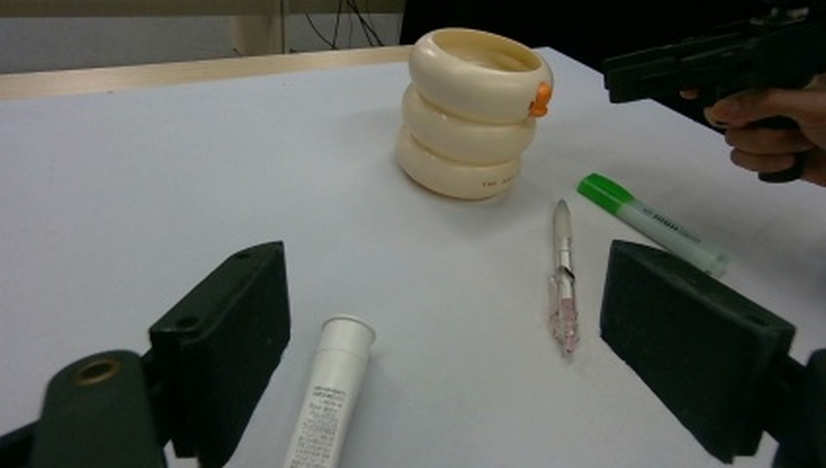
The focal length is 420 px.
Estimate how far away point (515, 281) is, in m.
0.268
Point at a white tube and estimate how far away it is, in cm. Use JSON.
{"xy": [347, 336], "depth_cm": 19.0}
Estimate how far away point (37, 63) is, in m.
1.694
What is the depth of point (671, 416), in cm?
21.5
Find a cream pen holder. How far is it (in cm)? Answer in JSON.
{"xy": [480, 90], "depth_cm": 26.0}
